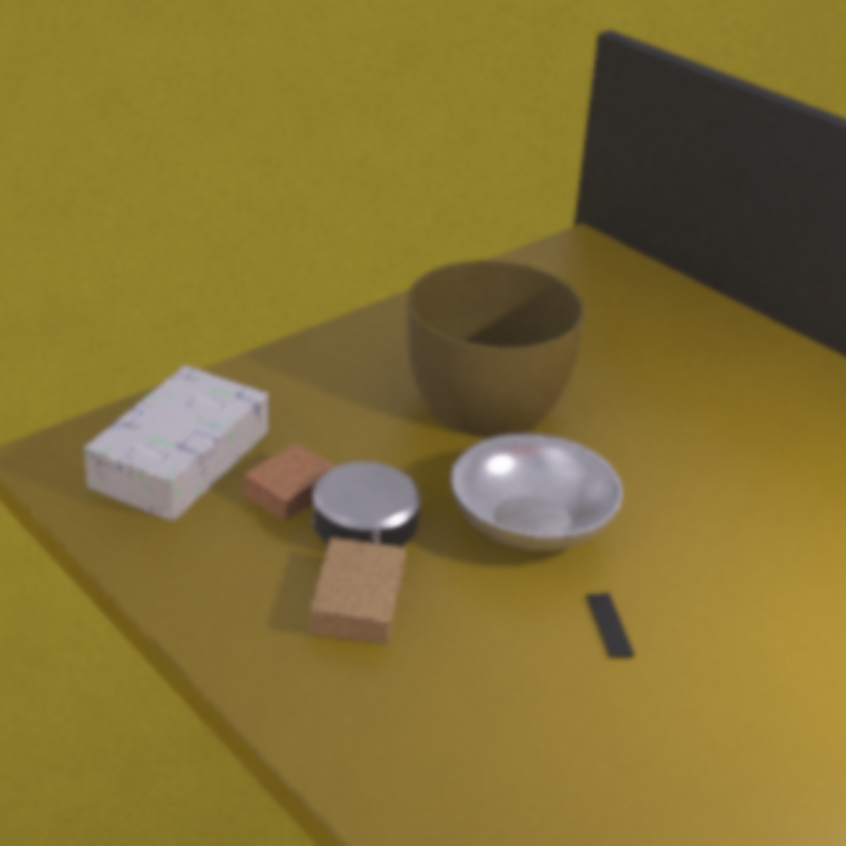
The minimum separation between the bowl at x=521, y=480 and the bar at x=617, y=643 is 3.8 cm.
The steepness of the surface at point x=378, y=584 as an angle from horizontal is 0 deg.
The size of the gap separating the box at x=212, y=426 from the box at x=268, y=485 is 3.0 cm.
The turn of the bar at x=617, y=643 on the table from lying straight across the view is 80 deg.
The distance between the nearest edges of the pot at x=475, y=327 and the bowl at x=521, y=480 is 3.5 cm.
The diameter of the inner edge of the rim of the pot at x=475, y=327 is 14.8 cm.
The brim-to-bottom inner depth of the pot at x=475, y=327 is 10.4 cm.
